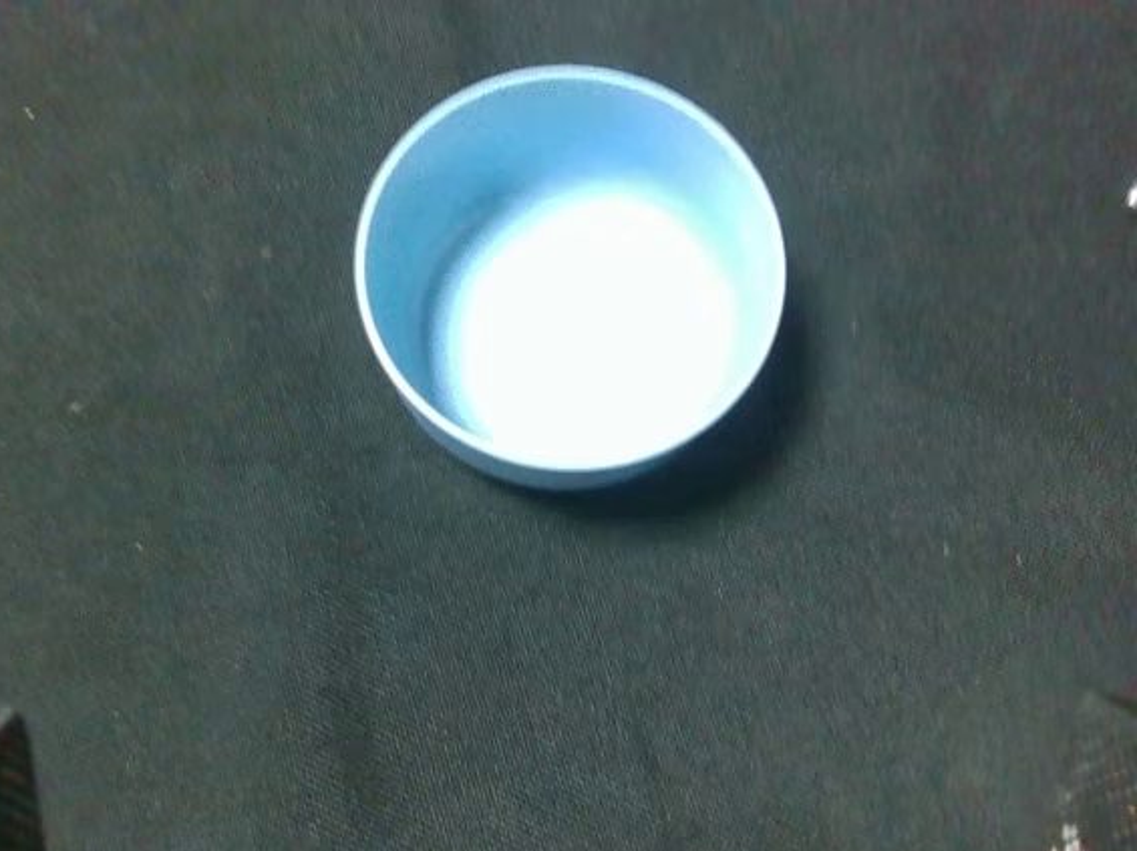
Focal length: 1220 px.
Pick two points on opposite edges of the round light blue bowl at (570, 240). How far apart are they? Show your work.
Real size: about 11.2 cm
Edge pixels: (453, 95), (685, 443)
Size in the image = sqrt((685 - 453)^2 + (443 - 95)^2) = 418 px
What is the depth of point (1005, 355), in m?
0.374
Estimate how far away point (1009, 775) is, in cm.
35.0
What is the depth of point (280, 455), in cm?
35.8
